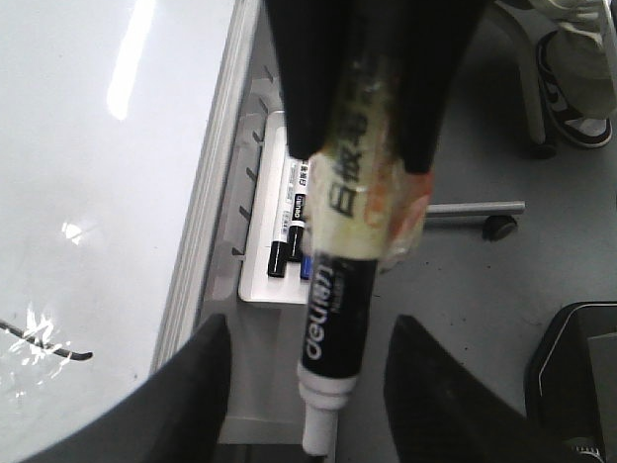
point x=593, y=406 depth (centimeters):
74.5
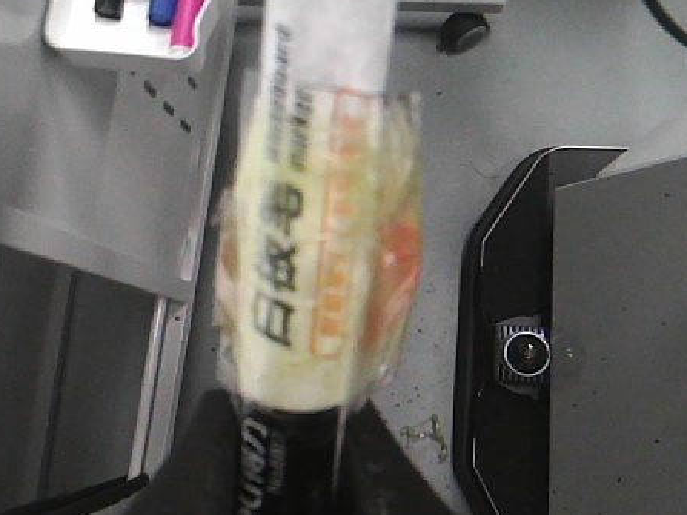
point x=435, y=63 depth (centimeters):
107.5
